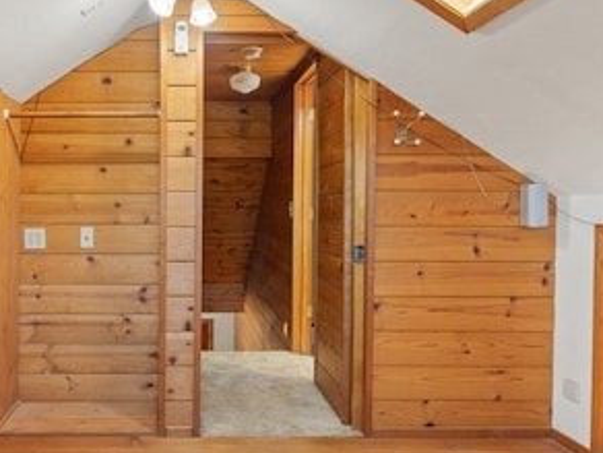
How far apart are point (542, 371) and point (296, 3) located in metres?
2.19

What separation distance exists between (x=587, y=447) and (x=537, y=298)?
2.27 ft

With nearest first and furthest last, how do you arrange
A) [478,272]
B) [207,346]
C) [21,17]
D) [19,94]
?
[21,17], [19,94], [478,272], [207,346]

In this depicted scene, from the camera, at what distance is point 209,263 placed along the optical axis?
19.3 ft

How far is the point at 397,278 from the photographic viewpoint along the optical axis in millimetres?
2743

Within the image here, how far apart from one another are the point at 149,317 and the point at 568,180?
86.0 inches

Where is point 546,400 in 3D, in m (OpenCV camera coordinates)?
(1.16, 0.88, 2.94)

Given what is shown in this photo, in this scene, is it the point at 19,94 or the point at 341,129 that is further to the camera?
the point at 341,129

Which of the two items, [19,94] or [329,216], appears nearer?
[19,94]

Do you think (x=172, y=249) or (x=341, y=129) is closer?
(x=172, y=249)

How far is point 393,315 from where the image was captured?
2.74m

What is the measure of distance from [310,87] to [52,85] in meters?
2.09

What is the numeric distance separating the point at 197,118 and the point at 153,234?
74 cm

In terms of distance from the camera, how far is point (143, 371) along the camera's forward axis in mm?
2785

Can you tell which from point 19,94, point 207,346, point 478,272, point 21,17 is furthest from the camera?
point 207,346

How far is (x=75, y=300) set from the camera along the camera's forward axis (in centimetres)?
268

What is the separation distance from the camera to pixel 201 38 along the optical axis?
2496 millimetres

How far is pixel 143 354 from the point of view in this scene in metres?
2.78

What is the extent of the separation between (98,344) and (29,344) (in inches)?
15.4

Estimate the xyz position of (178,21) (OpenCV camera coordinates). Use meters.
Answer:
(-0.64, -1.04, 2.47)

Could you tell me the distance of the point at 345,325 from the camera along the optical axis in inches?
112

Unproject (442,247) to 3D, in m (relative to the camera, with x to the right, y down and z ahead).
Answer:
(0.65, 0.10, 2.79)

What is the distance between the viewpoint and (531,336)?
291cm
